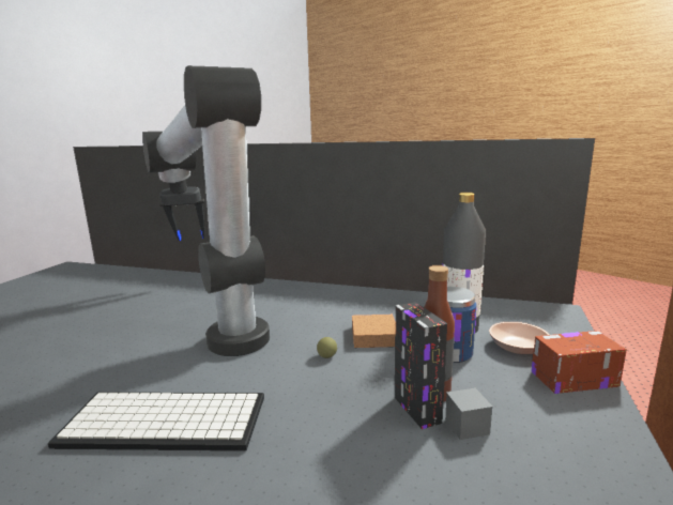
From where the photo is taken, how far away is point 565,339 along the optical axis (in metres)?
0.79

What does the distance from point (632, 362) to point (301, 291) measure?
1763 mm

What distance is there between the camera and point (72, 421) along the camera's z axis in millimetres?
695

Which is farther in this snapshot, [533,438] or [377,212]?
[377,212]

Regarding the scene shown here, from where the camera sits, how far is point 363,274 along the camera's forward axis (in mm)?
1418

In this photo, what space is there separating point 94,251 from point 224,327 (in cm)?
111.0

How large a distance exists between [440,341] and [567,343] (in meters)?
0.29

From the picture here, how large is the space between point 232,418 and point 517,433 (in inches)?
17.32

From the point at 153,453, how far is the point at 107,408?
14.1 centimetres

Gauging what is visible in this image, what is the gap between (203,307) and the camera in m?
1.17

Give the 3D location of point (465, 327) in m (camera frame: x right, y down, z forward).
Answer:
(0.250, 0.145, 0.839)

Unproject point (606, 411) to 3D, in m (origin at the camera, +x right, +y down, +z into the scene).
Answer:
(0.439, 0.258, 0.708)

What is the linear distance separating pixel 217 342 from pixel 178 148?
445mm

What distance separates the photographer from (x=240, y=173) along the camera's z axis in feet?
2.69

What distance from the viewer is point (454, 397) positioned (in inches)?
26.44

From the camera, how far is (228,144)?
788 mm

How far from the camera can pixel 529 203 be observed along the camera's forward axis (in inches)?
47.66

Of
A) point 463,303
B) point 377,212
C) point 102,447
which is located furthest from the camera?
point 377,212

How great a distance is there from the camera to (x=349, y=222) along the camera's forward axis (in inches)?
54.47

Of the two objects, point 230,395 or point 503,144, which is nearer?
point 230,395

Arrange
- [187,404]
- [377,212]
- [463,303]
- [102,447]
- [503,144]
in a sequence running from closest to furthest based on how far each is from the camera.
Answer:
1. [102,447]
2. [187,404]
3. [463,303]
4. [503,144]
5. [377,212]

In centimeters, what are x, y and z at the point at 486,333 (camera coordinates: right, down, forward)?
(33.8, 18.2, 98.3)
